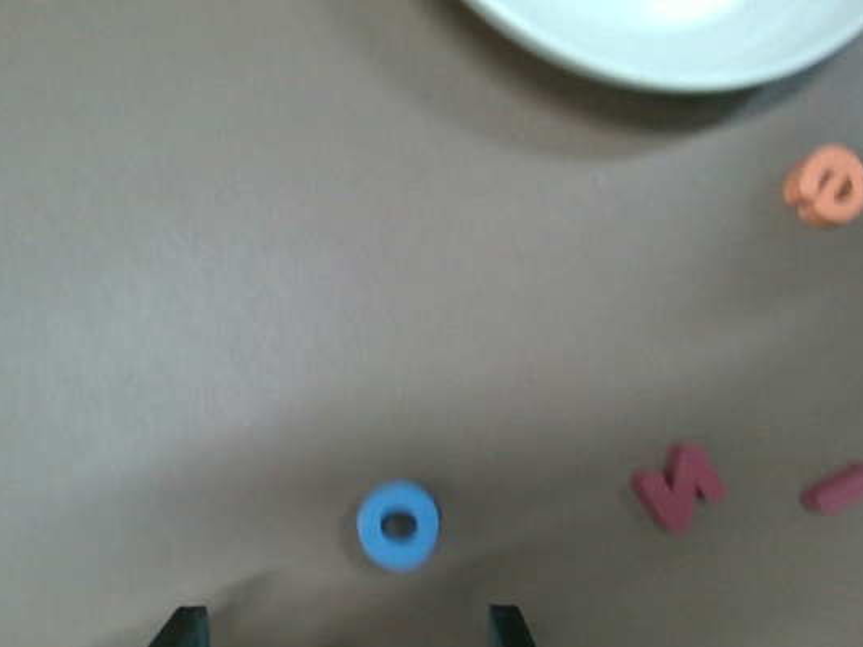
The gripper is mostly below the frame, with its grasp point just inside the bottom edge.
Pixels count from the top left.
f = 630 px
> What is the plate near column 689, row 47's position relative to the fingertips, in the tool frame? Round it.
My fingers reach the plate near column 689, row 47 once I move 11 centimeters to the right, 17 centimeters up and 5 centimeters forward.
